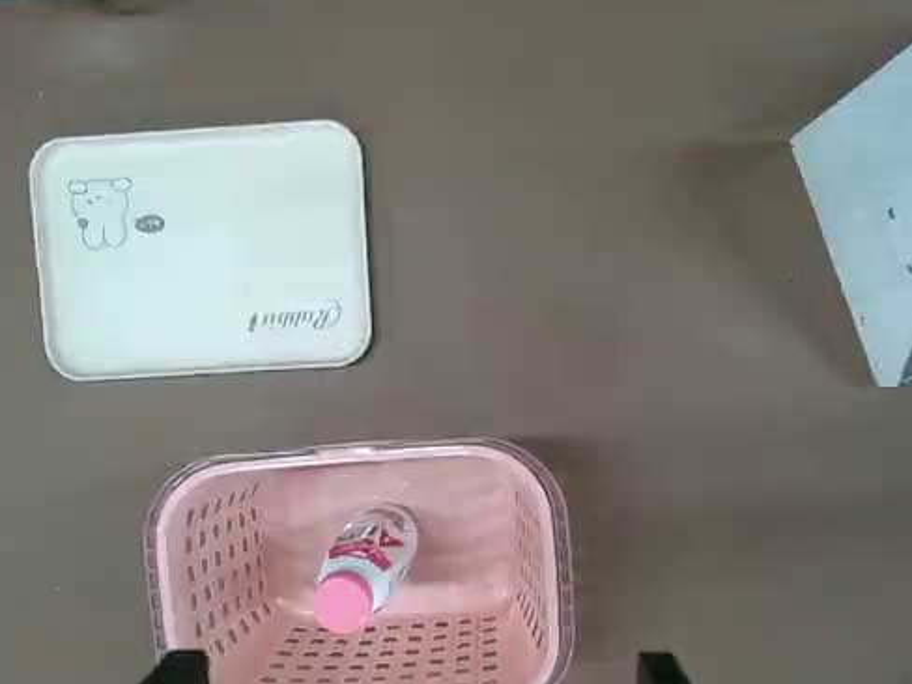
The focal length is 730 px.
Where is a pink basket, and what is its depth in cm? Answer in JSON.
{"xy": [473, 636], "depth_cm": 62.9}
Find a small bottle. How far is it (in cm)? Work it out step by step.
Position in the image: (370, 557)
Edge pixels: (331, 546), (393, 588)
Size in the image = sqrt((393 - 331)^2 + (588 - 546)^2) = 75 px
True size ≈ 5.3 cm
Depth = focal length * true size / size in the image = 730 * 5.3 / 75 = 51.6 cm
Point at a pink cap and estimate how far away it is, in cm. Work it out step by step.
Position in the image: (344, 595)
Edge pixels: (343, 572), (343, 632)
Size in the image = 632 - 572 = 60 px
True size ≈ 3.9 cm
Depth = focal length * true size / size in the image = 730 * 3.9 / 60 = 47.5 cm
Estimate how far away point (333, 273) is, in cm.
66.3
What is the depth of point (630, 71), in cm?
64.8
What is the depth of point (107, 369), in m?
0.675
